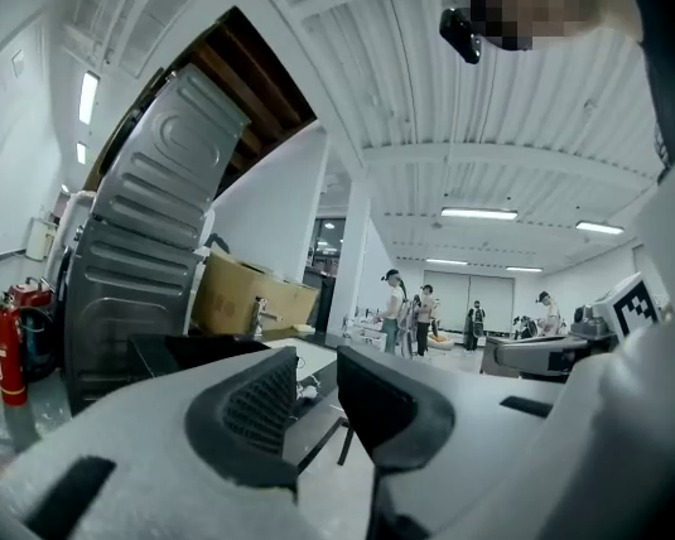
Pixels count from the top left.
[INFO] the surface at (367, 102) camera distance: 146 centimetres
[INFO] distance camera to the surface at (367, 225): 237 centimetres
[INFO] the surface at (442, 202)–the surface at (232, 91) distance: 335 centimetres
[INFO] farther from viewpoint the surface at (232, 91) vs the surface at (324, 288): The surface at (324, 288)
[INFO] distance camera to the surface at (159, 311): 60 centimetres
